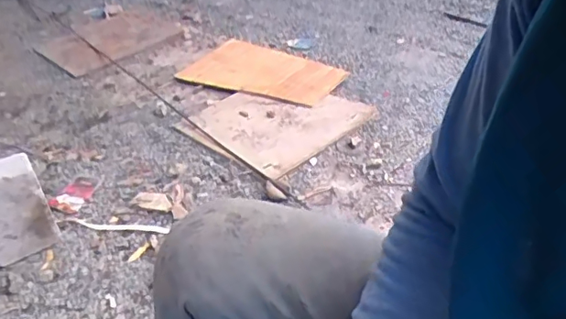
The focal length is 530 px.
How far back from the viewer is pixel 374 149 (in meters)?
1.279

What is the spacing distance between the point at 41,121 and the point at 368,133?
3.054 feet

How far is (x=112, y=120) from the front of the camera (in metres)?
1.474

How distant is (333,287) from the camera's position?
423mm

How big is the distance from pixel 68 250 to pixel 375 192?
0.657 m

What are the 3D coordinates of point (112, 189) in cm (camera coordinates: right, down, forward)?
(-40.1, 7.0, 123.3)

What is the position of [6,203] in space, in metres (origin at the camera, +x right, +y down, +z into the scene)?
(-0.513, 0.083, 0.977)

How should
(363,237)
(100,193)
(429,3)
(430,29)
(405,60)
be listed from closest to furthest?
(363,237)
(100,193)
(405,60)
(430,29)
(429,3)

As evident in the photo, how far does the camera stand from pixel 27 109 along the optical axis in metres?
1.564

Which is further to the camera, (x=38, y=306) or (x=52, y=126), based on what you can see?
(x=52, y=126)

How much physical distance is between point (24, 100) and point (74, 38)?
1.347ft

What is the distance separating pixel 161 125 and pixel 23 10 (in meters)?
1.154

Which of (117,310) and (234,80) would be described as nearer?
(117,310)

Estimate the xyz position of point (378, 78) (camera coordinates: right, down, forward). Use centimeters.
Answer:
(28.9, -24.5, 158.5)

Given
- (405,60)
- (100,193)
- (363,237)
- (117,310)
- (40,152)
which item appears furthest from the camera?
(405,60)

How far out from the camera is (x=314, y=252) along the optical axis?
423 mm

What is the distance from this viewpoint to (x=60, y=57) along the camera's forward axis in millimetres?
1799

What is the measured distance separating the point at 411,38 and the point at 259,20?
0.637 metres

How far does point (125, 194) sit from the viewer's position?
1.208 m

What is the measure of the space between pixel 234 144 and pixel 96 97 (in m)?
0.532

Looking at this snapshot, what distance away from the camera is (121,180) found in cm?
125.6

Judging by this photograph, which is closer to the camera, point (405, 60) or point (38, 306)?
point (38, 306)

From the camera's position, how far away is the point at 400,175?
120.3 centimetres
